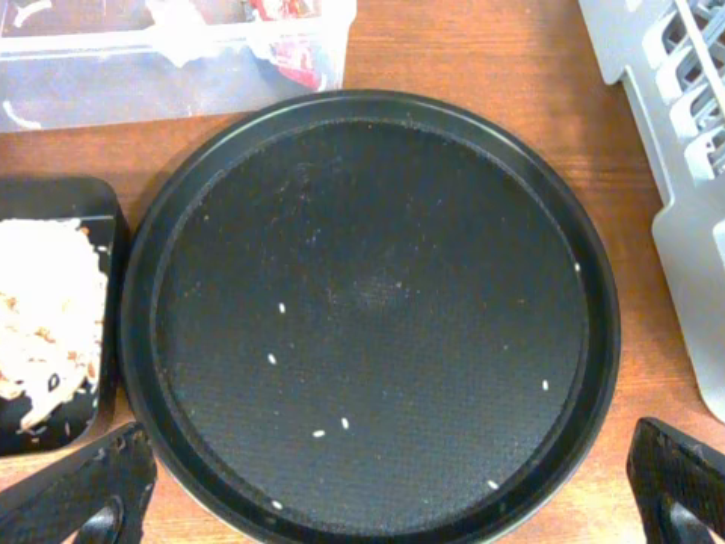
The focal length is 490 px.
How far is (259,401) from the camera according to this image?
1.117 ft

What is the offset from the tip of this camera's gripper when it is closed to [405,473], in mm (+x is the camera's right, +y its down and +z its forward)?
(24, 101, 230)

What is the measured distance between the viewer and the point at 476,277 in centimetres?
38.2

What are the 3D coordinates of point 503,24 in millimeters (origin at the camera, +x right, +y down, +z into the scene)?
(147, -257, 499)

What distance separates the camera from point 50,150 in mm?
416

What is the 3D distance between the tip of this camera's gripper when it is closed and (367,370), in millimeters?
259

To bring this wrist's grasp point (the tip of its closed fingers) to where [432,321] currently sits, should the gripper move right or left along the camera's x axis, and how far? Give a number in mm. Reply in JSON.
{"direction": "right", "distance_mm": 48}

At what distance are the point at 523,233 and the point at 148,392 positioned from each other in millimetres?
303

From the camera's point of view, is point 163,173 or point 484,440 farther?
point 163,173

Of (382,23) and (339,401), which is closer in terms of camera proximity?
(339,401)

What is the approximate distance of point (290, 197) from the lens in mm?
402

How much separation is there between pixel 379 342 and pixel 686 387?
0.24m

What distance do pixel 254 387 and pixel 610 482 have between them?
0.26 metres

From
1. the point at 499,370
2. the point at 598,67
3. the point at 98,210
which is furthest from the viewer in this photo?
the point at 598,67

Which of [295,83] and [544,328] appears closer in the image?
[544,328]

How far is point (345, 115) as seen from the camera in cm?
42.9

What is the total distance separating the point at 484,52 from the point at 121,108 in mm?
336

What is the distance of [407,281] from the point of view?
0.38 m

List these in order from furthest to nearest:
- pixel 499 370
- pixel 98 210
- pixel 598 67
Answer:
pixel 598 67
pixel 98 210
pixel 499 370

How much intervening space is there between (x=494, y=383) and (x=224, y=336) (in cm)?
19.8

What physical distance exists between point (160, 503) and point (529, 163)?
0.37 metres

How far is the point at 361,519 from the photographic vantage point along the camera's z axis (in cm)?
31.4

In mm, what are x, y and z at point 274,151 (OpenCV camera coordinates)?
(-73, -100, 416)

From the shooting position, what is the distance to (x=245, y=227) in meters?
0.39

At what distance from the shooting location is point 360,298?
372mm

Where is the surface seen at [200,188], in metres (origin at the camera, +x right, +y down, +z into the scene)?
(-0.126, -0.066, 0.393)

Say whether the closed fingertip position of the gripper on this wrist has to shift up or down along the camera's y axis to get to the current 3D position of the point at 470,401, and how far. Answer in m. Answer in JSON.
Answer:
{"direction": "down", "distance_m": 0.058}
